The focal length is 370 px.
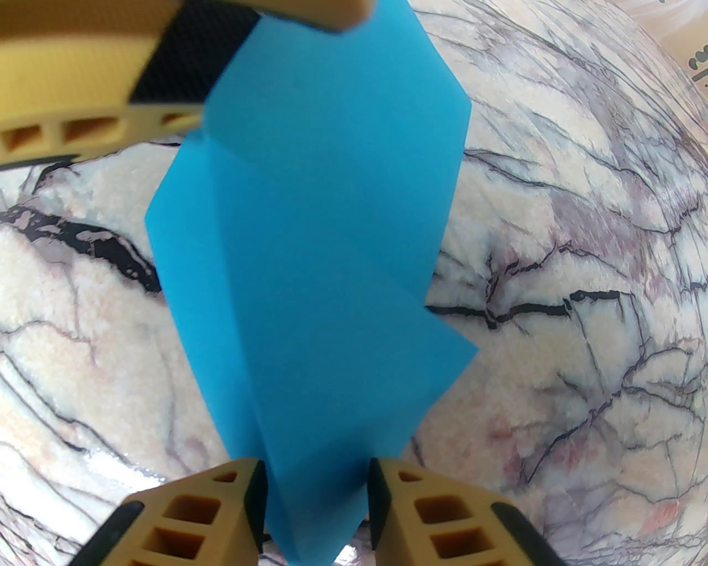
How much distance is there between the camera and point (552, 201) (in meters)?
0.13

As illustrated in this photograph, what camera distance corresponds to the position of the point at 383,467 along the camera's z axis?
80 mm

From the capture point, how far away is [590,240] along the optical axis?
0.421ft

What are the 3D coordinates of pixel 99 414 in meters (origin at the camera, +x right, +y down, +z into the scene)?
(-0.076, 0.044, 0.105)

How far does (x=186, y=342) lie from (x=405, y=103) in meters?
0.11

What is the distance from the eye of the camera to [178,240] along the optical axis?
115 millimetres

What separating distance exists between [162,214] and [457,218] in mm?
103

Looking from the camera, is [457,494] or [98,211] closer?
[457,494]

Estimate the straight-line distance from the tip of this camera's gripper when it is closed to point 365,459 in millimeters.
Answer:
18

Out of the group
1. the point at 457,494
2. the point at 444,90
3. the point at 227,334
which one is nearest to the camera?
the point at 457,494

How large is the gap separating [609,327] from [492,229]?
0.242 ft

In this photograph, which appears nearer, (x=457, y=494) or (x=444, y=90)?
(x=457, y=494)

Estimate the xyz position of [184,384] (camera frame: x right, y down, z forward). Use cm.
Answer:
(-4.3, 3.1, 11.0)

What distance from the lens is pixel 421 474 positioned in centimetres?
7.6

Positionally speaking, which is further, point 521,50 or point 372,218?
point 521,50

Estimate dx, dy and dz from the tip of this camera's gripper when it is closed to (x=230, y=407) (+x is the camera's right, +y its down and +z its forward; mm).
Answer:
(-30, -12, 17)

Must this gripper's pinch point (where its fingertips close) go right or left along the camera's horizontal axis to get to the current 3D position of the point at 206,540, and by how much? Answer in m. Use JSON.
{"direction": "left", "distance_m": 0.023}

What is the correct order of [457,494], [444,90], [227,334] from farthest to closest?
[444,90] > [227,334] > [457,494]

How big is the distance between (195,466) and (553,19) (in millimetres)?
321

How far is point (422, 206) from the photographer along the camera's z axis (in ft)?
0.40

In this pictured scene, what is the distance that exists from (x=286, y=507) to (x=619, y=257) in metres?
0.17

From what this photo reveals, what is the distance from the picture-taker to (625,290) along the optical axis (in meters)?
0.13

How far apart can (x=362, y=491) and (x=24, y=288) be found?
0.14 metres

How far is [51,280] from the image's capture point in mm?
112

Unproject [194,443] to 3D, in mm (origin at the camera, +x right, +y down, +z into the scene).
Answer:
(-40, 50, 106)

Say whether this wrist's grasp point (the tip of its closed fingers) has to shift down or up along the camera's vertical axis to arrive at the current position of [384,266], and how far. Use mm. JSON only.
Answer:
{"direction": "up", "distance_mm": 55}

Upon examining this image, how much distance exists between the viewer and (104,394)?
10.7cm
